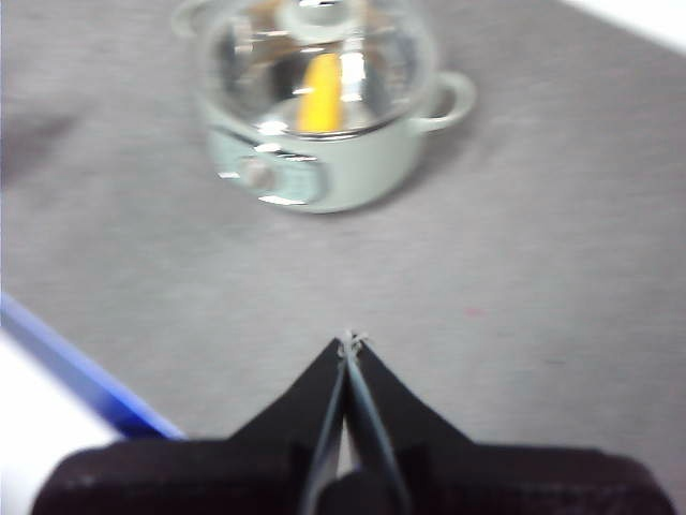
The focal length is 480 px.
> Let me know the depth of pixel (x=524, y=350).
About 48.0 cm.
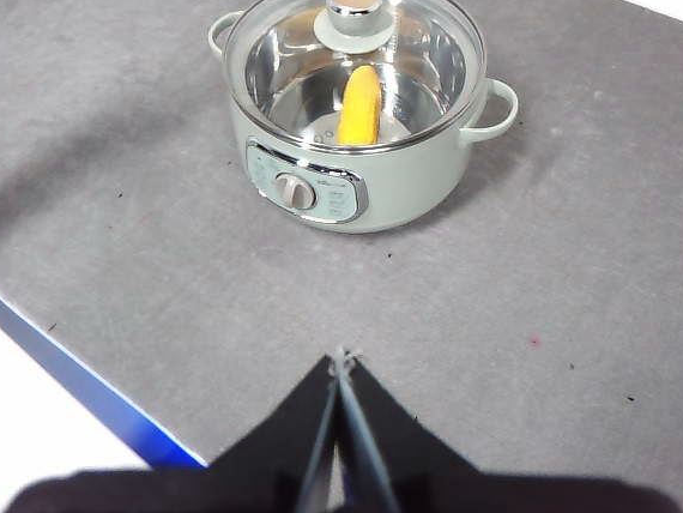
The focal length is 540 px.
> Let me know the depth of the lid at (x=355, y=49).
About 46.2 cm.
